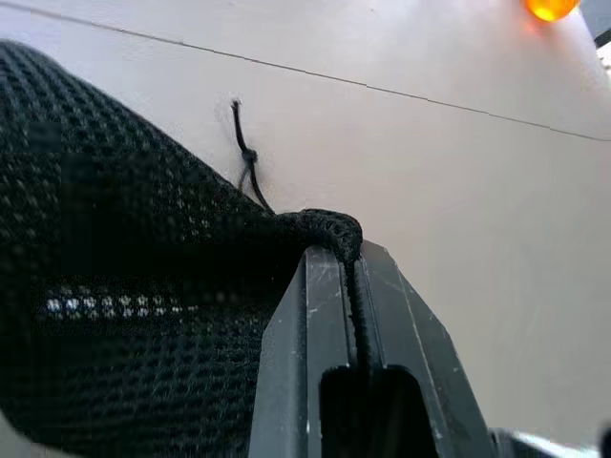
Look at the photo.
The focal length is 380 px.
Does the spot at column 444, row 329 lie farther from the camera than the black drawstring pouch near column 125, row 286? True or false?
false
camera to the spot at column 235, row 315 distance pls
It's 94 mm away.
Report the depth value at the spot at column 153, row 37.
Around 184 mm.
